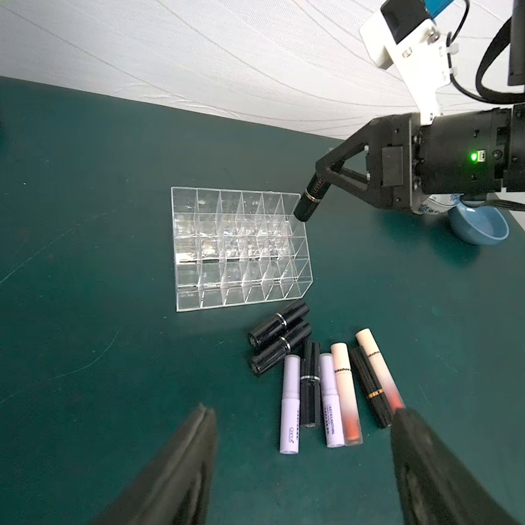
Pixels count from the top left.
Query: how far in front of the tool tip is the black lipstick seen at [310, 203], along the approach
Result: It's 8.7 in.
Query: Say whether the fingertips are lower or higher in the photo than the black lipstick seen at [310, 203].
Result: In the photo, the fingertips appear lower than the black lipstick seen at [310, 203].
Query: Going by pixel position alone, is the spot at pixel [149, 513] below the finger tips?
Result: Yes.
